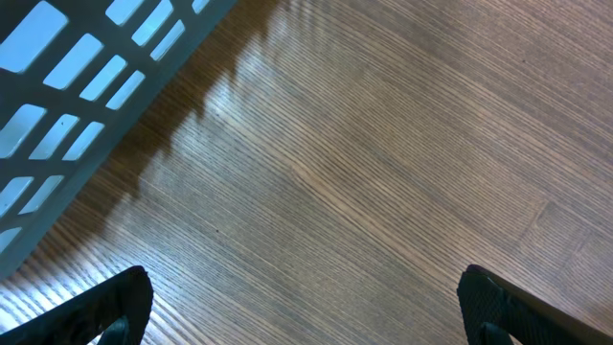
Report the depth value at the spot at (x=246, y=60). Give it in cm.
22.9 cm
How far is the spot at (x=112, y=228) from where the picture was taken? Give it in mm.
219 mm
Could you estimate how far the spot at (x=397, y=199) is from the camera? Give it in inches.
8.7 in
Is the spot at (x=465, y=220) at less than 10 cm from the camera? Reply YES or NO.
NO
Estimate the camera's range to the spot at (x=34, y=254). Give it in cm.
21.7 cm
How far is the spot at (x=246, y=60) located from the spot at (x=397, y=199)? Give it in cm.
14.9 cm
